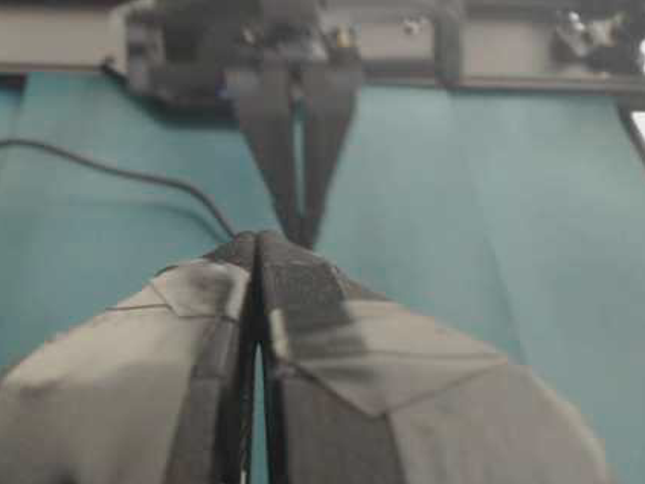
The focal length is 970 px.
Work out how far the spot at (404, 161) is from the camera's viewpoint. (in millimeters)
Its depth is about 712 millimeters.
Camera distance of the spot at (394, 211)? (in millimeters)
660 millimeters.
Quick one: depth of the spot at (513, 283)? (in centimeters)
61.0 centimeters.
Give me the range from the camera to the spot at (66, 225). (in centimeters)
About 62.0 centimeters from the camera.
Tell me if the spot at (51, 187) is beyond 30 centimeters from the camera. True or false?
true
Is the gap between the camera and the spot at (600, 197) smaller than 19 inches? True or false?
false
